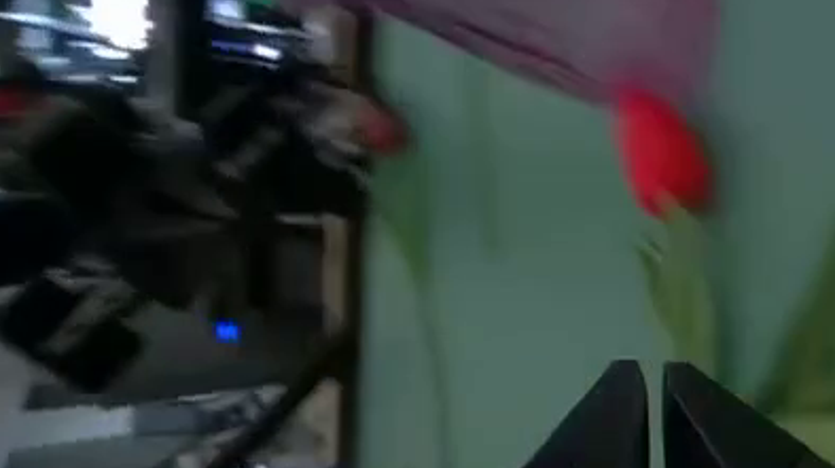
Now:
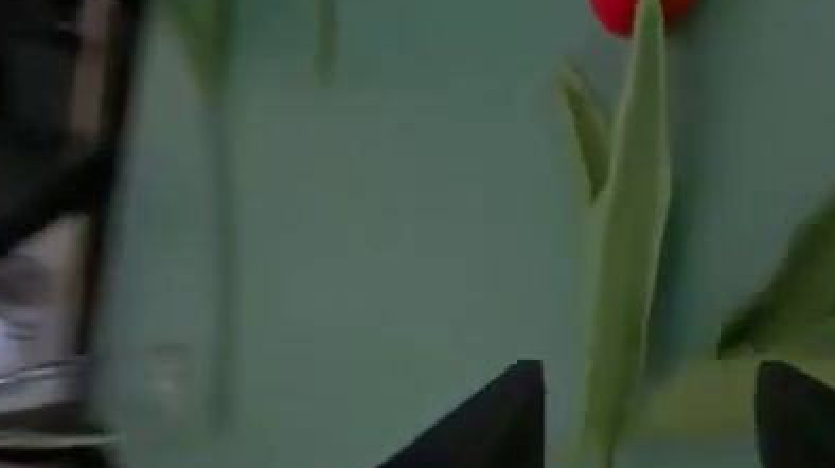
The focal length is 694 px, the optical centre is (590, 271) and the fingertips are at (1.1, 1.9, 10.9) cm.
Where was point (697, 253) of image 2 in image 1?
[737, 356]
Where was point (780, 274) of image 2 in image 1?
[777, 364]
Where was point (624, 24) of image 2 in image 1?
[657, 212]
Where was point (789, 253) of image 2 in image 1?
[779, 349]
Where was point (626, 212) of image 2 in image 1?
[681, 335]
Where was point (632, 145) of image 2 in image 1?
[681, 290]
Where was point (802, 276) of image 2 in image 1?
[797, 363]
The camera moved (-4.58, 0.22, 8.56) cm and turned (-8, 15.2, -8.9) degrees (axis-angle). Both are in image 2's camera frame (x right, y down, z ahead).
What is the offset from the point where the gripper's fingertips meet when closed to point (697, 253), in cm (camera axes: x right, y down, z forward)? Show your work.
In image 1: (737, 356)
Lens distortion: small
Corrected for the turn = (737, 356) rotated by (8, -15.2, 8.9) degrees = (544, 265)
Parallax in x = 544 - 697 = -153 px
Pixels from centre = 544 - 590 = -46 px
Depth = (focal length · move right - pixels from centre · move ahead) / parallax = (694 · (-4.58) - (-46) · 8.56) / (-153) = (-3178.52 - (-393.76)) / (-153) = -2784.76 / (-153) = 18.2 cm
Right of the camera = (x - centre x) · depth / focal length = (697 - 590) · 18.2 / 694 = 2.8 cm
Down from the camera = (y - centre y) · depth / focal length = (253 - 271) · 18.2 / 694 = -0.5 cm
From the fingertips = (right, down, depth) - fingertips = (2.8, -0.5, 18.2) - (1.1, 1.9, 10.9) = (1.7, -2.4, 7.3) cm
Would closing now pinch that exact spot? no
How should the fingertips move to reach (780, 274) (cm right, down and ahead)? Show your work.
In image 1: (777, 364)
Lens distortion: small
Corrected for the turn = (777, 364) rotated by (8, -15.2, 8.9) degrees = (580, 278)
Parallax in x = 580 - 780 = -200 px
Pixels from centre = 580 - 590 = -10 px
Depth = (focal length · move right - pixels from centre · move ahead) / parallax = (694 · (-4.58) - (-10) · 8.56) / (-200) = (-3178.52 - (-85.6)) / (-200) = -3092.92 / (-200) = 15.5 cm
Right of the camera = (x - centre x) · depth / focal length = (780 - 590) · 15.5 / 694 = 4.2 cm
Down from the camera = (y - centre y) · depth / focal length = (274 - 271) · 15.5 / 694 = 0.1 cm
From the fingertips = (right, down, depth) - fingertips = (4.2, 0.1, 15.5) - (1.1, 1.9, 10.9) = (3.1, -1.8, 4.6) cm
Would closing now pinch that exact spot? no
